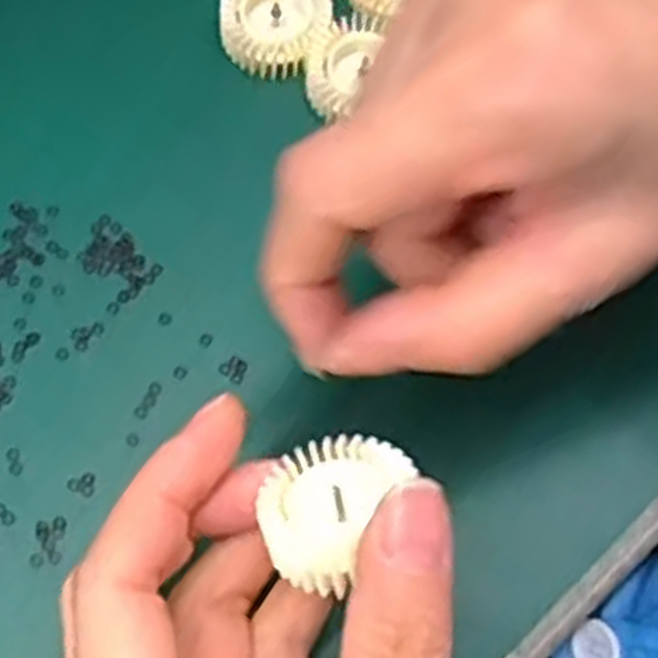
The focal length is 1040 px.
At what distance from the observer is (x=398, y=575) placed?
0.182 meters

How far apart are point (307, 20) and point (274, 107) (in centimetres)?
2.6

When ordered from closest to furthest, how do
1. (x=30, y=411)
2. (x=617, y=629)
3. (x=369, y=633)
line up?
(x=369, y=633), (x=30, y=411), (x=617, y=629)

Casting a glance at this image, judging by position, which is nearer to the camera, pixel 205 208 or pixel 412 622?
pixel 412 622

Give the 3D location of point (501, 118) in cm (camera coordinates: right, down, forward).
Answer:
(2.7, -3.3, 16.6)

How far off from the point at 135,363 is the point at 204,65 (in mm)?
93

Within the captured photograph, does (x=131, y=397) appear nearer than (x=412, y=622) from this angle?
No

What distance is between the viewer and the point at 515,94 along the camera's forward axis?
0.539ft

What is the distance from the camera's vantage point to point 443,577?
0.185 metres

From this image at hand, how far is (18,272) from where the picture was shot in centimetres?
27.7

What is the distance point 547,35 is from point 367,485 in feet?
0.299

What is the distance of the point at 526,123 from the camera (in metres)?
0.166

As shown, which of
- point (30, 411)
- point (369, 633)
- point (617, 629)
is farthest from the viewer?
point (617, 629)

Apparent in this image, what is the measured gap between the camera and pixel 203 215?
0.286m

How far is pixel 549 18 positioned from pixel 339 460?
93 millimetres

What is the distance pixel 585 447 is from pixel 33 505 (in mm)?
145

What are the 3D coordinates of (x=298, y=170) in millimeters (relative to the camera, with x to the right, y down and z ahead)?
(-6, -28, 183)

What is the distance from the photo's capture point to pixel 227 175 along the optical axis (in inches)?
11.47

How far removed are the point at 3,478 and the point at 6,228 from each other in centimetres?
7.0

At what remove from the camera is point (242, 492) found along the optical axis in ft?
0.692

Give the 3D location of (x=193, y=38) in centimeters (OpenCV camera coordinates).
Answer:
(-4.0, -8.5, 30.7)

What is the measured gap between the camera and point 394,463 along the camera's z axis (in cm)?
20.8
